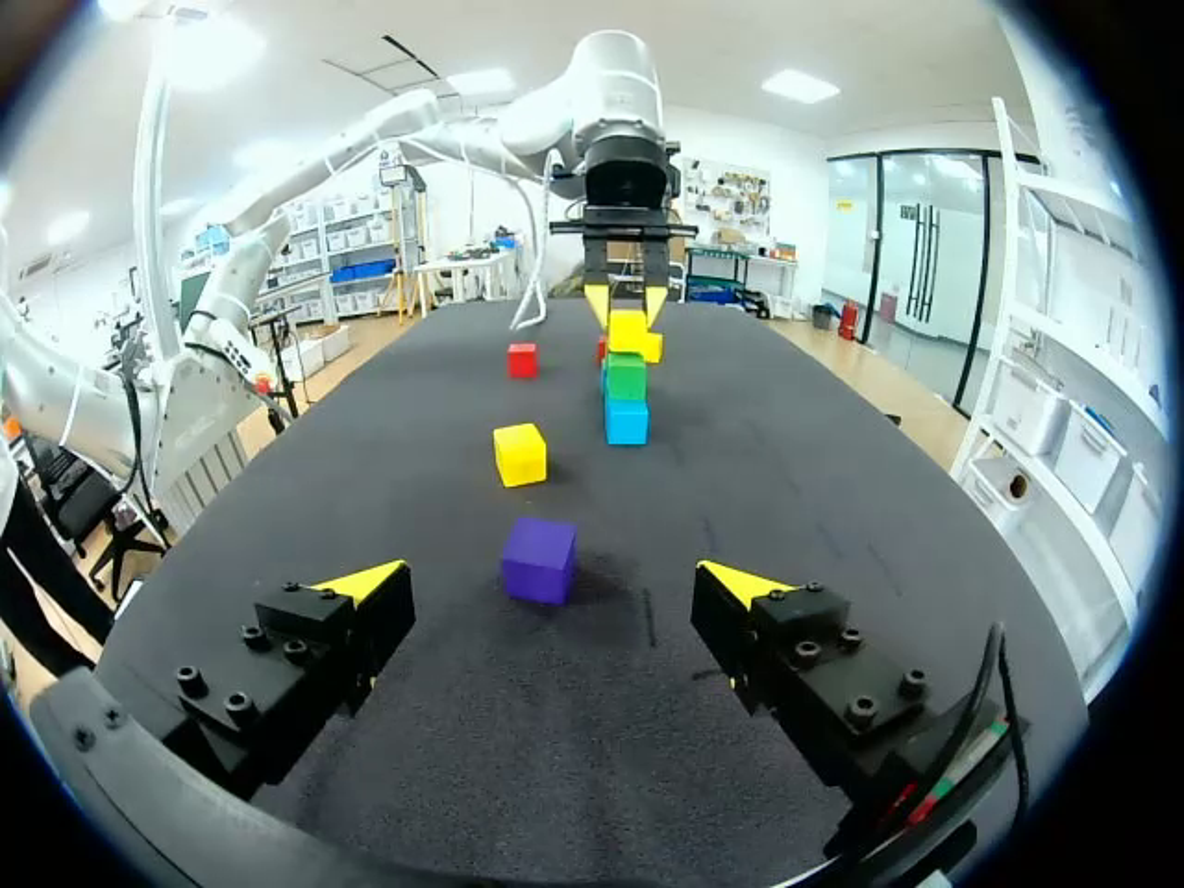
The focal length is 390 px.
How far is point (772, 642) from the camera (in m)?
0.057
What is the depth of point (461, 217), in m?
4.042
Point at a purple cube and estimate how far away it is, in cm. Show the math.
Position in the image: (541, 546)
Edge pixels: (504, 555), (574, 566)
Size in the image = √((574 - 504)² + (566 - 555)²) = 71 px
Real size ≈ 3.2 cm
Distance from the camera = focal length × real size / size in the image = 390 × 3.2 / 71 = 17.6 cm
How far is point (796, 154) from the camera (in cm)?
334.7
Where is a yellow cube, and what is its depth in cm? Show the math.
Position in the image: (520, 448)
Edge pixels: (516, 425), (525, 484)
Size in the image = √((525 - 516)² + (484 - 425)²) = 60 px
Real size ≈ 4.1 cm
Distance from the camera = focal length × real size / size in the image = 390 × 4.1 / 60 = 26.6 cm
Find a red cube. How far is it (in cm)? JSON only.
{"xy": [524, 352], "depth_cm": 42.7}
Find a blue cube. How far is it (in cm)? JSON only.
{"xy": [626, 417], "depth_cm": 29.9}
